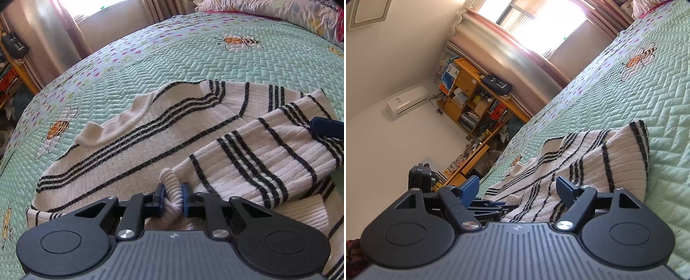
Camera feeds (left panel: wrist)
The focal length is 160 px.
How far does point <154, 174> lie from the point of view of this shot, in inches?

6.8 inches.

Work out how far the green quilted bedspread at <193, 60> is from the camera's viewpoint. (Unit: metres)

0.348 metres.

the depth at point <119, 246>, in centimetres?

5.2 centimetres.

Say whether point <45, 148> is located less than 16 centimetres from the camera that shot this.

No.

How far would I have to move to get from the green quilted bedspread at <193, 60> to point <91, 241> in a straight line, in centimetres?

39.9 centimetres.

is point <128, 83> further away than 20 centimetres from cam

Yes.

